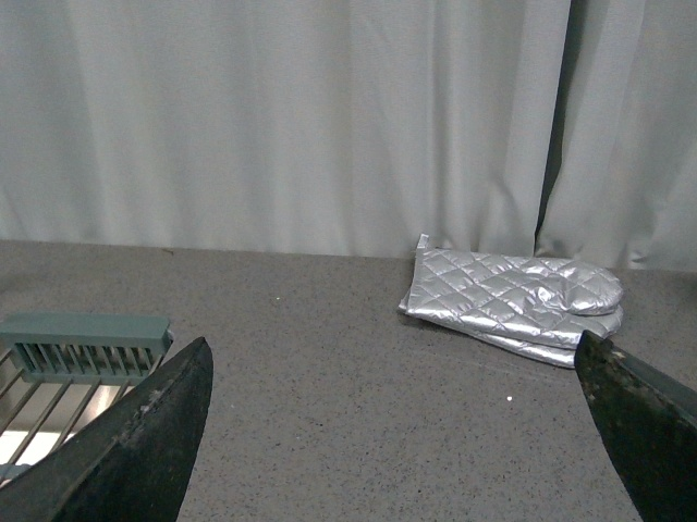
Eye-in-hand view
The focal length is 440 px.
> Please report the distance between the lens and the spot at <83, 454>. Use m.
0.064 m
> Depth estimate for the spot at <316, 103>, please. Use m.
0.544 m
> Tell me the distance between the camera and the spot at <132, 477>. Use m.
0.068 m
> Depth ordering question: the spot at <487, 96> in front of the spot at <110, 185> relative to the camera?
Yes
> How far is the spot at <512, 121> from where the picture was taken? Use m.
0.531 m
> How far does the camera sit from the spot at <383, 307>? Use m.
0.555 m
